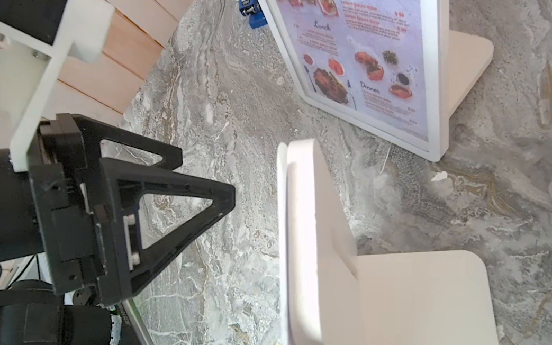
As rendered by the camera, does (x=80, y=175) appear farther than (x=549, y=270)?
No

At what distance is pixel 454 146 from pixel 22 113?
0.30 m

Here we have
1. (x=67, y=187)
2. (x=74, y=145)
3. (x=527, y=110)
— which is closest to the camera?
(x=67, y=187)

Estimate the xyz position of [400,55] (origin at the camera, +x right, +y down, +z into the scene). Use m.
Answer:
(0.083, -0.072, 0.239)

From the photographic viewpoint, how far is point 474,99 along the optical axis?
30.0cm

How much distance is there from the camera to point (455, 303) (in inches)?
9.57

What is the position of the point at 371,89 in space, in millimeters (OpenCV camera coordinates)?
(78, -62, 289)

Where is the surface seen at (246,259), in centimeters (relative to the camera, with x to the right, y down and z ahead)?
(-3.2, 9.0, 38.6)

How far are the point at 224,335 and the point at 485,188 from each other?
0.29 m

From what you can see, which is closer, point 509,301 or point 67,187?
point 67,187

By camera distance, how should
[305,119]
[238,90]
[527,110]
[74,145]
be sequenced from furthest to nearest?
[238,90] > [305,119] > [527,110] > [74,145]

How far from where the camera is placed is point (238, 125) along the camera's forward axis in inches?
18.13

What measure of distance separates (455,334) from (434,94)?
0.15m

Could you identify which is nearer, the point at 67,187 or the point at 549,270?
the point at 67,187

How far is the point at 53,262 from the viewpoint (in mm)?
177

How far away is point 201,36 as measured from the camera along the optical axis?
56.7 cm

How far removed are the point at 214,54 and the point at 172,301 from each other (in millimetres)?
328

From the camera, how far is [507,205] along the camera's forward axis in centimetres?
26.1

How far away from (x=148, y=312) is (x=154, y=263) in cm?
30.0

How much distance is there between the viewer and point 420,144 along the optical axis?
0.30 metres

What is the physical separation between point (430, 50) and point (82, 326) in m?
0.43

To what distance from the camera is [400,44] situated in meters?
0.23

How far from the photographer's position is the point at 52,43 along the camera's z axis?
18.3cm
